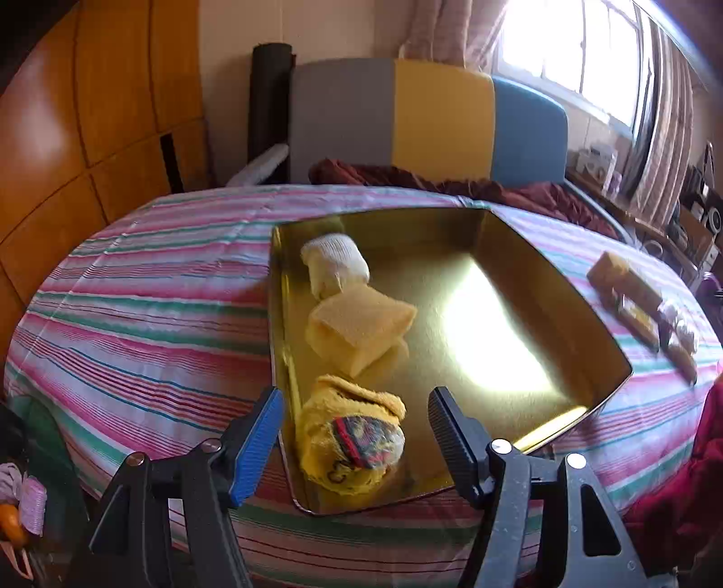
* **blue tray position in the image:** Not in view
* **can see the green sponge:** No
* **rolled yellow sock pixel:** (x=353, y=437)
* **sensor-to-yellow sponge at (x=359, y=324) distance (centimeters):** 20
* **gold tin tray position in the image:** (x=547, y=276)
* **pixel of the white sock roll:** (x=337, y=265)
